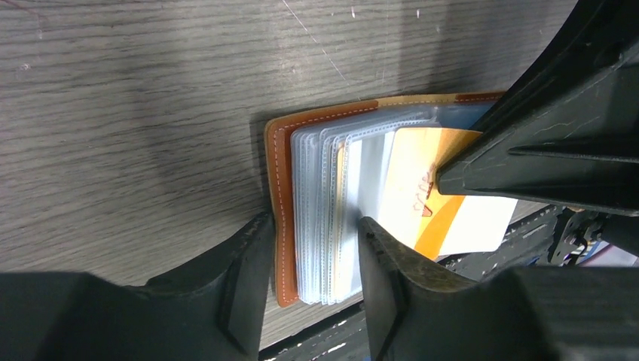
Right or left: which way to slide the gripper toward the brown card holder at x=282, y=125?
left
